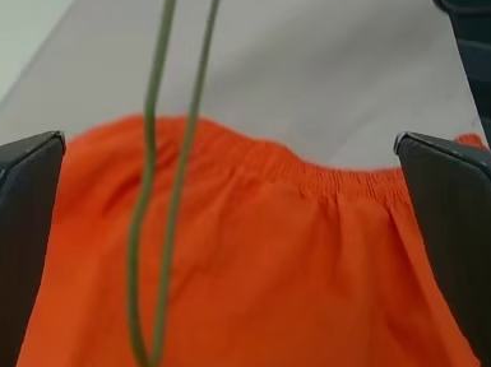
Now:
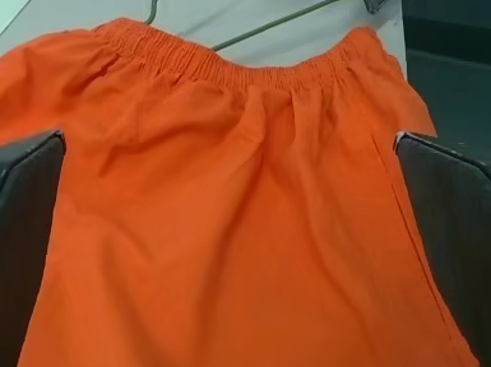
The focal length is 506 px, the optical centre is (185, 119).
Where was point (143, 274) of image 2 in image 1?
out of view
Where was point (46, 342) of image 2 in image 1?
out of view
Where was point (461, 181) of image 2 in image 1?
on the gripper
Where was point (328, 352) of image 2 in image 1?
out of view
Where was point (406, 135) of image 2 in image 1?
on the gripper
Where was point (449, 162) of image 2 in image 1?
on the gripper
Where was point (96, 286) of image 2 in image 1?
out of view
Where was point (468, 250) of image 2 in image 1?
on the gripper
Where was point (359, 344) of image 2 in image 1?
out of view
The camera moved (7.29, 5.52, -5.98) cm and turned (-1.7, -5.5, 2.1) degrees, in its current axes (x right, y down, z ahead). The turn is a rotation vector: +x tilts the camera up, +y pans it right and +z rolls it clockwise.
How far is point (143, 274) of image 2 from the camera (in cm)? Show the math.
In image 1: out of view, so can't triangulate
Depth: about 29.5 cm
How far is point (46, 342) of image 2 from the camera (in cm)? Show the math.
In image 1: out of view, so can't triangulate
Depth: about 27.7 cm
